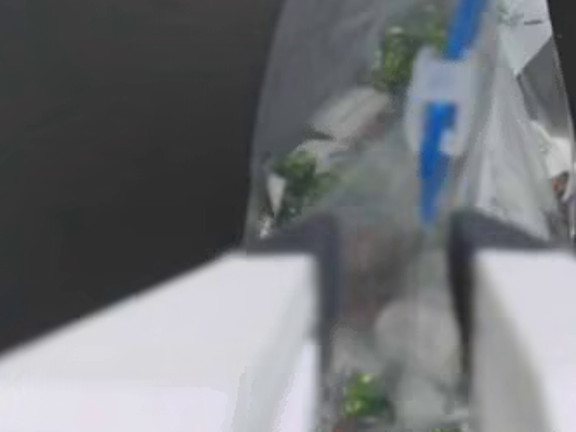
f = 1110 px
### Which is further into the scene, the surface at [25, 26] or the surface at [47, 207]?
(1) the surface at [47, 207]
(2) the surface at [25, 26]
2

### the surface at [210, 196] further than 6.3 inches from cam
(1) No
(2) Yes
2

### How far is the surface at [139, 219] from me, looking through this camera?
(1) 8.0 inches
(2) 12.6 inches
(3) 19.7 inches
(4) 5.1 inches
2

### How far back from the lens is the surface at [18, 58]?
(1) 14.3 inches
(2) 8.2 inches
1

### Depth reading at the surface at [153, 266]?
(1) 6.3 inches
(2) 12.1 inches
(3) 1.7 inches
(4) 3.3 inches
2

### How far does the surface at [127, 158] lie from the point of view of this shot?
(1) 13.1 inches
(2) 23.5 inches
1

